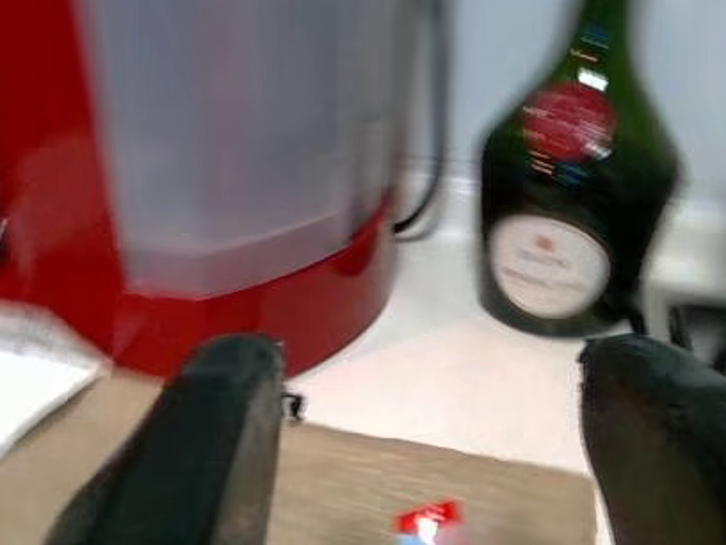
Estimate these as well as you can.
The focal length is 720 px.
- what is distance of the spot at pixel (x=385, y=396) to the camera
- About 32.5 cm.
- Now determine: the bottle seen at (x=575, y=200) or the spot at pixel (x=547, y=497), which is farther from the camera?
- The bottle seen at (x=575, y=200).
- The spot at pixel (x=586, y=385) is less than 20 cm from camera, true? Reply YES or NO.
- YES.
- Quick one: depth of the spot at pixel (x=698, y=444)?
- About 6.9 cm.
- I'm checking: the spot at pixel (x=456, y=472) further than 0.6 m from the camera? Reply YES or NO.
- NO.
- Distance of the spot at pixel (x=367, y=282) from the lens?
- About 37.6 cm.
